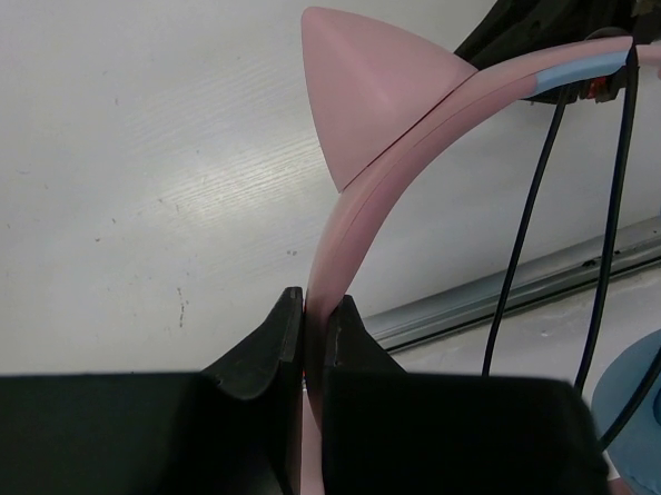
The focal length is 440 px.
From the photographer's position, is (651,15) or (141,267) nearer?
(651,15)

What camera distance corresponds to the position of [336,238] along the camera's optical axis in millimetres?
120

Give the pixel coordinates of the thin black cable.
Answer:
(523, 234)

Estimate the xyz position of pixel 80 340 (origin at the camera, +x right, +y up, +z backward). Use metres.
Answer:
(-0.252, -0.094, -0.441)

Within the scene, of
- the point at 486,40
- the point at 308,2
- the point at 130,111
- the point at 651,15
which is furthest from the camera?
the point at 130,111

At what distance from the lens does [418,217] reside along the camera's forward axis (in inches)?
15.67

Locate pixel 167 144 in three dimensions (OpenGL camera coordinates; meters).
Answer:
(-0.150, 0.095, -0.403)

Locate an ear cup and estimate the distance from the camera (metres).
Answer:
[650, 424], 0.151 metres

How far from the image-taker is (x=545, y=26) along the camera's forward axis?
0.21 metres

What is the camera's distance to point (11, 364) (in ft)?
1.48

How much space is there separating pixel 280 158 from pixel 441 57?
0.29 metres

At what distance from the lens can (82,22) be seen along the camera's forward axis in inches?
15.41

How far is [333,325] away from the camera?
0.11m

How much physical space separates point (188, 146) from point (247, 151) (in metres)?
0.06

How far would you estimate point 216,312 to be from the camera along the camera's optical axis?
1.401ft

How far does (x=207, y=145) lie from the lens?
401 millimetres

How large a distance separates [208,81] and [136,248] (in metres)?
0.17

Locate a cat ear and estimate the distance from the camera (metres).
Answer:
(372, 91), 0.115 metres

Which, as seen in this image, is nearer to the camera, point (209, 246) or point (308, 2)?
point (308, 2)

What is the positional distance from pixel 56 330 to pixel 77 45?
275 mm

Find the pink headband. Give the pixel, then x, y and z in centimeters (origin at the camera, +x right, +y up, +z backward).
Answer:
(338, 236), at (0.2, 0.3, -12.0)
